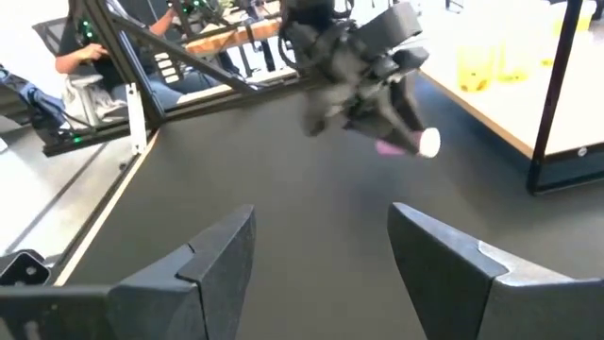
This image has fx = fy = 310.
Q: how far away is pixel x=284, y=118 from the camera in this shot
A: 0.569 m or so.
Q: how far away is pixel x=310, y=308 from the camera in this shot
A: 0.248 m or so.
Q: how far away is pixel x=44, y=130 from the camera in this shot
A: 0.690 m or so.
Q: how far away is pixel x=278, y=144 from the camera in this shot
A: 0.495 m or so.
